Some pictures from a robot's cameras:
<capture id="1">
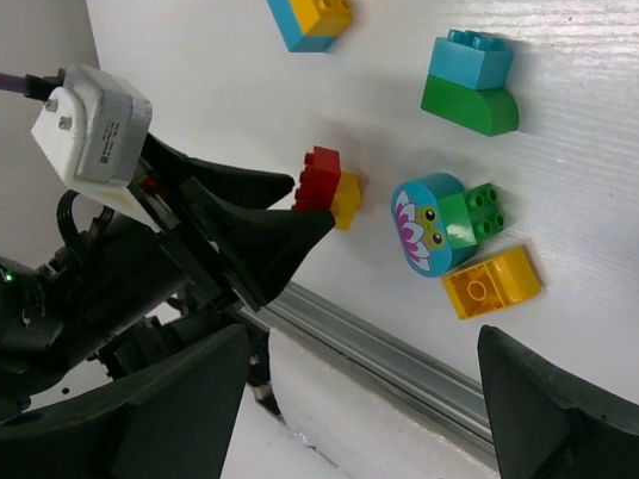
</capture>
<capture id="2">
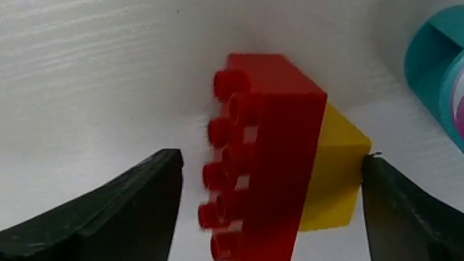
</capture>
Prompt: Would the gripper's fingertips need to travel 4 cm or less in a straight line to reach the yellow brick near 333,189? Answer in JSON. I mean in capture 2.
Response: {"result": true}

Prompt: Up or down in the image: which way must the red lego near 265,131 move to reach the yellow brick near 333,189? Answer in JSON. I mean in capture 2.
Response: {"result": "down"}

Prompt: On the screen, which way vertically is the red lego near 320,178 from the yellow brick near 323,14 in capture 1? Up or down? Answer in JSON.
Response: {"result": "down"}

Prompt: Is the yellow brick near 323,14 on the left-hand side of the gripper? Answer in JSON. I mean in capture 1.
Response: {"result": true}

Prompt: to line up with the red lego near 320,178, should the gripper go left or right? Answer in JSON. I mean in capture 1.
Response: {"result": "left"}

